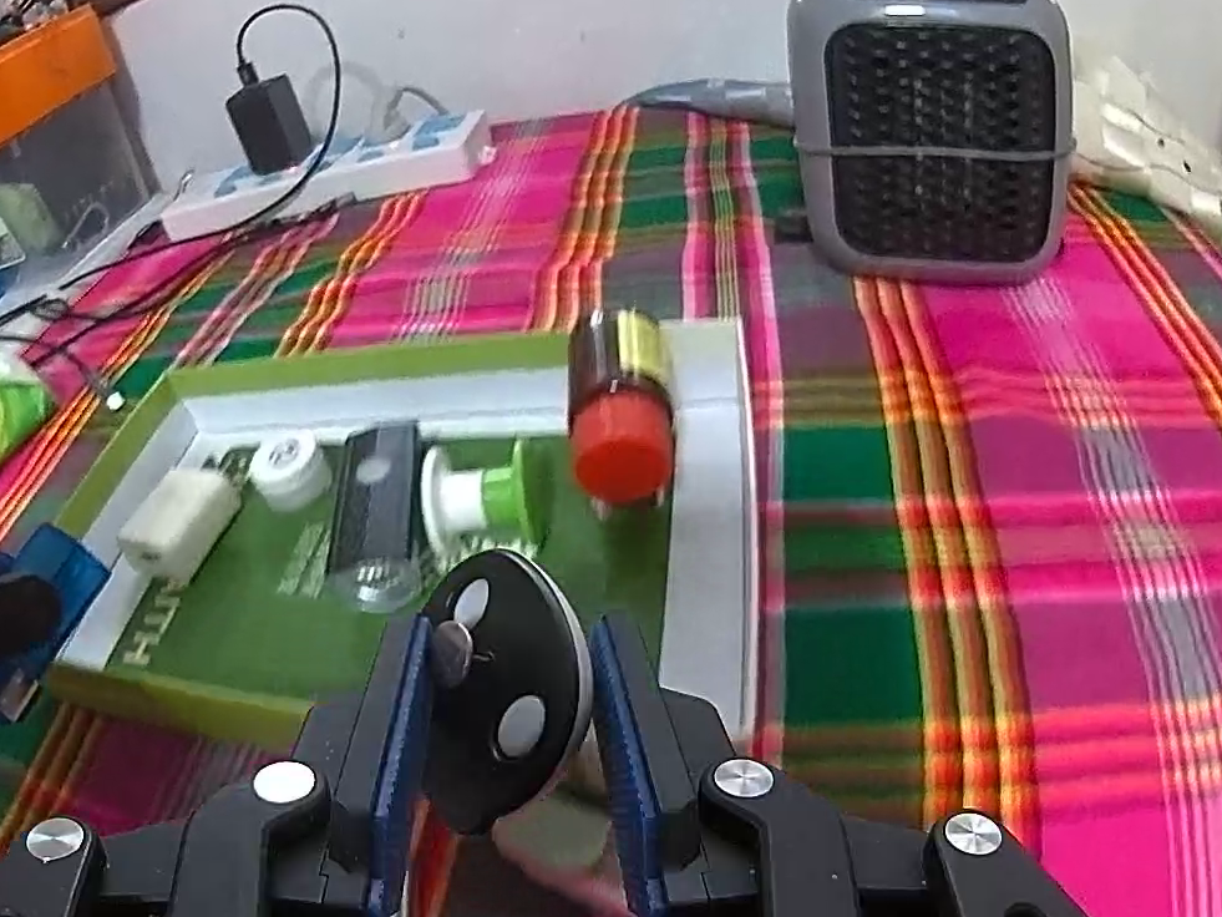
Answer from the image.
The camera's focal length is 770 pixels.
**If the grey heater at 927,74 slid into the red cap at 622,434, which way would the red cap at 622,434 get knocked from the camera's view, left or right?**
left

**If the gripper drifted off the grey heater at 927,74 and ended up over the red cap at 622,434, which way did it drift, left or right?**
left

